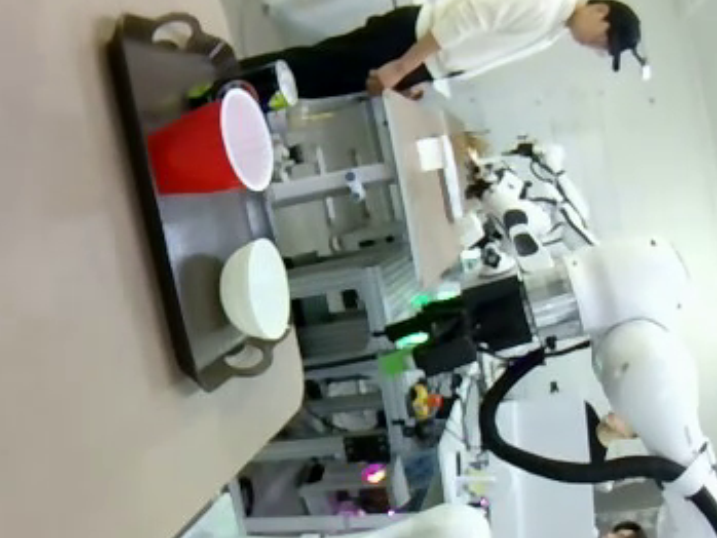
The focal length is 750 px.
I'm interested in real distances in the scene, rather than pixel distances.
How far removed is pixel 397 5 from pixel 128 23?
9.947 ft

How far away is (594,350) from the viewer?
2.568ft

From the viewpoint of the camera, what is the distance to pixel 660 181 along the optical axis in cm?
427.9

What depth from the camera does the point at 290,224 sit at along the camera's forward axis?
3296 millimetres

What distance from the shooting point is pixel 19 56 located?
0.55 metres

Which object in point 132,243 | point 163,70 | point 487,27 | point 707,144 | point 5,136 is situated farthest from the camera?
point 707,144

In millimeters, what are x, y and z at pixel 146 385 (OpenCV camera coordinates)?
(-193, 105, 659)

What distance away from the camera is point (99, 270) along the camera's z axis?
0.62 metres

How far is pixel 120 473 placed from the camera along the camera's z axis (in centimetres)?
59.3

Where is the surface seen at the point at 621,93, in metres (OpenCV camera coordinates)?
(1.601, -1.077, 4.270)

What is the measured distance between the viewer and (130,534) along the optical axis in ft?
1.94

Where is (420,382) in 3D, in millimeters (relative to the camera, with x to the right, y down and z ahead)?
(202, 361, 2375)

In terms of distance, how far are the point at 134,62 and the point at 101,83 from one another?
0.07 meters

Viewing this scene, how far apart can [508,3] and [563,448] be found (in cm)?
154.5

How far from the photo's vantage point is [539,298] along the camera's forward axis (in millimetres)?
778

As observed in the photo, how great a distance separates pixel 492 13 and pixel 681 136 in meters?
2.43

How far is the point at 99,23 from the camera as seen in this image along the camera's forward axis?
0.67 m

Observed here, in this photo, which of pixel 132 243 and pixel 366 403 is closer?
pixel 132 243

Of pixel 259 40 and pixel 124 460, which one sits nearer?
pixel 124 460

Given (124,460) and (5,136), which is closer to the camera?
(5,136)

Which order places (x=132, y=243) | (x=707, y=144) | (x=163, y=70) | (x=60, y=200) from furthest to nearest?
(x=707, y=144) → (x=163, y=70) → (x=132, y=243) → (x=60, y=200)

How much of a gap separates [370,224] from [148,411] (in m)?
3.07

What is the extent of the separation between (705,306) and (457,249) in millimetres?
2427
